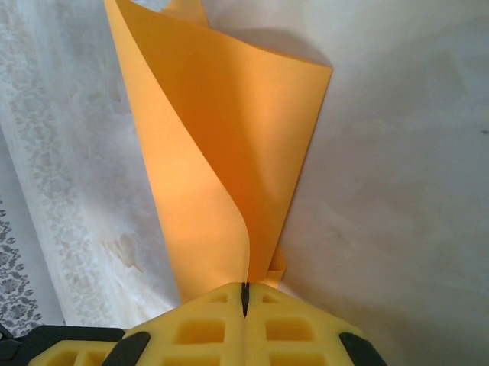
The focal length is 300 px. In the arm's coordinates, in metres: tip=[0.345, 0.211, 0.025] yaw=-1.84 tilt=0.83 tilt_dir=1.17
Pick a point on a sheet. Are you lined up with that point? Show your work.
Sheet: pixel (222, 152)
Where the gripper would land if it went straight down: (270, 283)
Gap right in the image: about -0.011 m
Gap up in the image: about 0.045 m
Image right, in the arm's axes = (cos(yaw), sin(yaw)) = (cos(-1.84), sin(-1.84)) = (-0.266, -0.964)
Image up, in the arm's axes = (-sin(yaw), cos(yaw)) = (0.964, -0.266)
Move = gap right * image right + gap up * image up = -0.011 * (-0.266, -0.964) + 0.045 * (0.964, -0.266) = (0.046, -0.001) m
New position = tip + move = (0.345, 0.211) + (0.046, -0.001) = (0.391, 0.210) m
Distance to move = sqrt(0.046^2 + (-0.001)^2) = 0.046 m
Lined up (within 0.02 m)? 0.046 >= 0.02, so no
